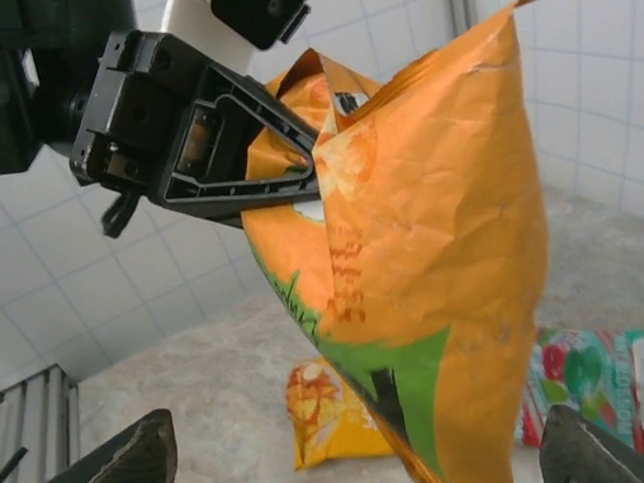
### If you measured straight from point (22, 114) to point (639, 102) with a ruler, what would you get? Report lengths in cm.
about 61.4 centimeters

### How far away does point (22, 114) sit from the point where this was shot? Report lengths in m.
about 0.249 meters

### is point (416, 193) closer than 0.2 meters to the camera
yes

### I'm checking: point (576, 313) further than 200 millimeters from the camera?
yes

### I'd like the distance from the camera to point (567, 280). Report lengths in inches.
about 21.5 inches

